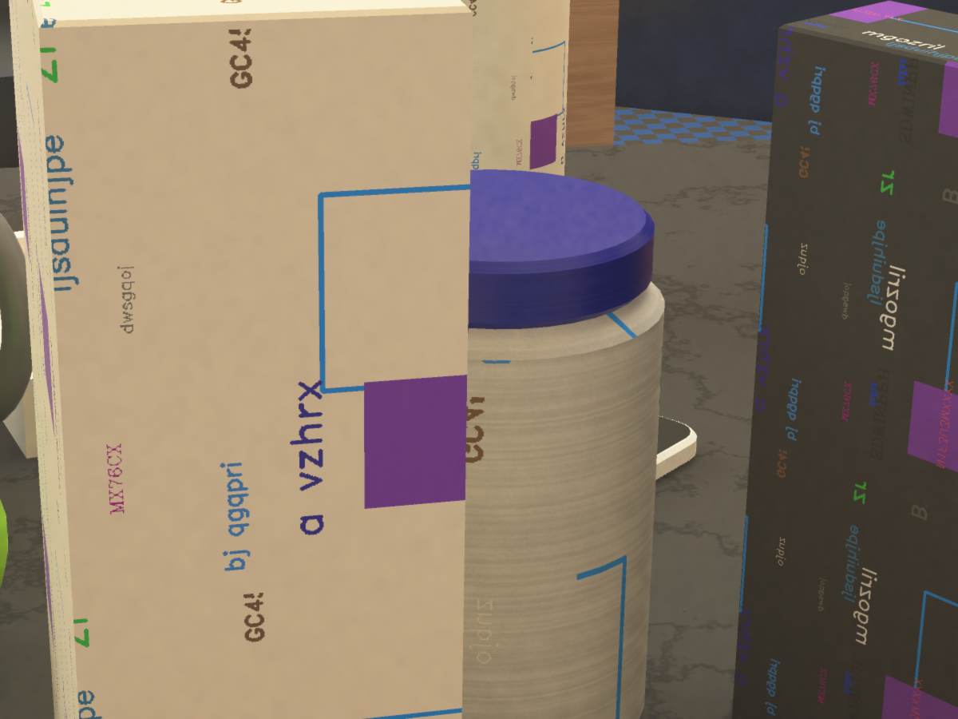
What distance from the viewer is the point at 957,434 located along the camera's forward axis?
0.448 m

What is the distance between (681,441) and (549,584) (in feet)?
0.637

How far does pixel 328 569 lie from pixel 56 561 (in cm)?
8.5

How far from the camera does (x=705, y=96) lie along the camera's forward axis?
388.4 centimetres

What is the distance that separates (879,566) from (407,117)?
199 millimetres

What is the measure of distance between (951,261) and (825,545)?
7.7 cm

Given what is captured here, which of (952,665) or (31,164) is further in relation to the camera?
(952,665)

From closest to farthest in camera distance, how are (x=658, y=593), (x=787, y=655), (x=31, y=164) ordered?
(x=31, y=164)
(x=787, y=655)
(x=658, y=593)

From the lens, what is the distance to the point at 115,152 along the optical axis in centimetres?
31.0

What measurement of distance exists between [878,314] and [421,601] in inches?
5.88

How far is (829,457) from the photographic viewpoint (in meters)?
0.475

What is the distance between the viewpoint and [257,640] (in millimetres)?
344

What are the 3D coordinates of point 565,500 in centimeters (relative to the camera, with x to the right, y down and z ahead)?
(1.9, 3.0, 47.1)

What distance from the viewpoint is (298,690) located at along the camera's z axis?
0.349 metres

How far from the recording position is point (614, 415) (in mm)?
471

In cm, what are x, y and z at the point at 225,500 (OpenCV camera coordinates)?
(-3.9, 2.2, 33.4)

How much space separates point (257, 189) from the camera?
12.48 inches

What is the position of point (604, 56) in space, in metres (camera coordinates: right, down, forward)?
(0.106, -0.255, 1.833)

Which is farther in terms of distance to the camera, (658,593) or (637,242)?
(658,593)

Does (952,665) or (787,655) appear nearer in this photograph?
(952,665)

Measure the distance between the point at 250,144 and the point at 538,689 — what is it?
8.12 inches

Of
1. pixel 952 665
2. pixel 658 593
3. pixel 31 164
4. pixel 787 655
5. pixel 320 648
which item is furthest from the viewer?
pixel 658 593

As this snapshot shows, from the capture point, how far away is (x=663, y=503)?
641 millimetres
